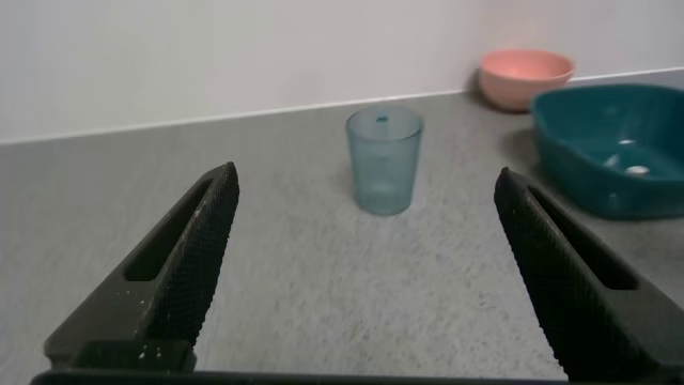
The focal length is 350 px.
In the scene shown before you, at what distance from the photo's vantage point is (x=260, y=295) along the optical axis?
0.345m

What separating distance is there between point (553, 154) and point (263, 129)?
45.0cm

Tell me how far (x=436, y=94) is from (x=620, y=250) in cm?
42.6

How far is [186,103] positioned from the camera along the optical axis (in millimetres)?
658

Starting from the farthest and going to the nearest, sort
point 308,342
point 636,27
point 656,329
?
point 636,27
point 308,342
point 656,329

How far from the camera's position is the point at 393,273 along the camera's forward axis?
35.3 cm

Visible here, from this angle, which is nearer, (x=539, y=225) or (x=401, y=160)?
(x=539, y=225)

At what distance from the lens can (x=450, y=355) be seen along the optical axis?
0.927 feet

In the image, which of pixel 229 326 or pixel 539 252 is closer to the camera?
pixel 539 252

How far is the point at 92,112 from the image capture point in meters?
0.655

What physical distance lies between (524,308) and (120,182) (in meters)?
0.562

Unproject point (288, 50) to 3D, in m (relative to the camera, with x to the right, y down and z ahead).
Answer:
(-0.085, -0.251, 0.615)

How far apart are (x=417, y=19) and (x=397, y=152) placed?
363 millimetres

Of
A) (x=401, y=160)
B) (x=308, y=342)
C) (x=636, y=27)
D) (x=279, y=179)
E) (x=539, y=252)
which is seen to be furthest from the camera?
(x=636, y=27)

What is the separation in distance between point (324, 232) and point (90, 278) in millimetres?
266

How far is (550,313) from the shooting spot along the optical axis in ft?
0.286

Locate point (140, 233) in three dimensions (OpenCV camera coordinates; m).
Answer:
(-0.245, 0.053, 0.432)

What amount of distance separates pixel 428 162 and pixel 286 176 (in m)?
0.207

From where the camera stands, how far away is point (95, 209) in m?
0.481

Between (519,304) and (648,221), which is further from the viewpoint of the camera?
(648,221)

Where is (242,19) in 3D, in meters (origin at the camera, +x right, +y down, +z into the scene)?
(-0.158, -0.290, 0.581)

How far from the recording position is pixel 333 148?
0.556 m

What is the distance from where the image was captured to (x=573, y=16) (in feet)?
2.012
